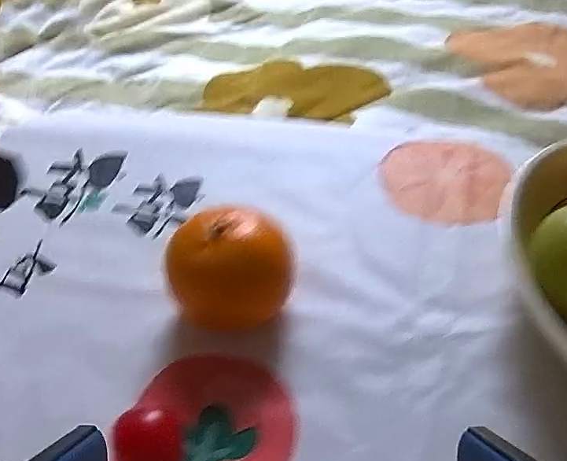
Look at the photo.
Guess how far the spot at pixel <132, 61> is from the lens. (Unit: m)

0.924 m

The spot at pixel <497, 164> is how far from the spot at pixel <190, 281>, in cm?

21.2 cm

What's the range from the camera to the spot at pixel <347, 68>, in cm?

80.6 cm

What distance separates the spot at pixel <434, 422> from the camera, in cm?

23.4 cm

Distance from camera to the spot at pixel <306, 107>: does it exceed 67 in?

no

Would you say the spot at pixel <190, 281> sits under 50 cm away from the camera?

yes

